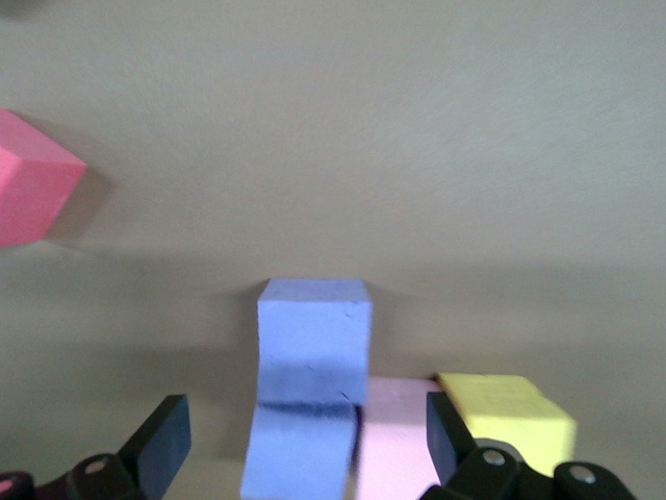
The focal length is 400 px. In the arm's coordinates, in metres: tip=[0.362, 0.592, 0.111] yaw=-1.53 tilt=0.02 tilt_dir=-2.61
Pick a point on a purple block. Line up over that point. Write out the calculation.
Purple block: at (312, 353)
Spot straight below the gripper: (313, 347)
Gap right in the image ≈ 0.000 m
Gap up in the image ≈ -0.004 m
Image right, in the arm's axes = (cos(yaw), sin(yaw)) = (cos(-1.53), sin(-1.53)) = (0.041, -0.999)
Image up, in the arm's axes = (-sin(yaw), cos(yaw)) = (0.999, 0.041)
Move = gap right × image right + gap up × image up = 0.000 × (0.041, -0.999) + (-0.004) × (0.999, 0.041) = (-0.004, 0.000) m
New position = tip + move = (0.362, 0.592) + (-0.004, 0.000) = (0.358, 0.592) m
Distance to move = √((-0.004)² + 0.000²) = 0.004 m
Lined up before moving (within 0.02 m)? 0.004 < 0.02, so yes
